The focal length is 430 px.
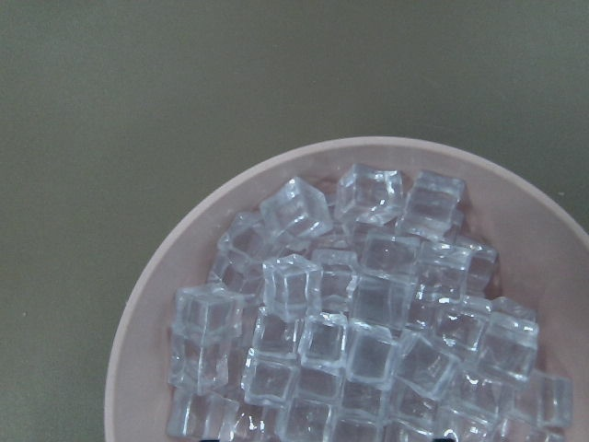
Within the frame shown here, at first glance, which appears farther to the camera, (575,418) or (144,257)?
(144,257)

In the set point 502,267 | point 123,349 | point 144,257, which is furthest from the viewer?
point 144,257

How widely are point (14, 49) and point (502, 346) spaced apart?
0.324m

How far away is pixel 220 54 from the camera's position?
10.52 inches

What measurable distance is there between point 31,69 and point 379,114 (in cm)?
21.9

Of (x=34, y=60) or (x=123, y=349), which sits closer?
(x=123, y=349)

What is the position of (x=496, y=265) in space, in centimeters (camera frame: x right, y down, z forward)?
(9.5, 2.0, 20.3)

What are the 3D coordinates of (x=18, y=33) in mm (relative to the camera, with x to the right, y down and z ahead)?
(-175, -120, 269)

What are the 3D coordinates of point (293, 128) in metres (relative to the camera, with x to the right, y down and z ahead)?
(-0.001, -0.058, 0.263)

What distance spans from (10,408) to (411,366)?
231 millimetres

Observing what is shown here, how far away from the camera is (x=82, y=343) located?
252mm

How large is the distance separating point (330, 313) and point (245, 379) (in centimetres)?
5.0

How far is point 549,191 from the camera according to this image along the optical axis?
0.845 ft

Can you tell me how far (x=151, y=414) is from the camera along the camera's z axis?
17.9 cm

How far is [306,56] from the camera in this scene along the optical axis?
0.267 metres

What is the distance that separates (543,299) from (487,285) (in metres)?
0.024

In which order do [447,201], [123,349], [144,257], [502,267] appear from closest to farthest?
1. [123,349]
2. [447,201]
3. [502,267]
4. [144,257]

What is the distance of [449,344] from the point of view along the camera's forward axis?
0.622 ft

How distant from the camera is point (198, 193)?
26.0 centimetres

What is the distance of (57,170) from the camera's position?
0.261 m

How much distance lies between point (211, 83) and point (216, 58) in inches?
0.64

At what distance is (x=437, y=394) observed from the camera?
0.188 meters

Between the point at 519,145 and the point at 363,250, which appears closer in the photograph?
the point at 363,250
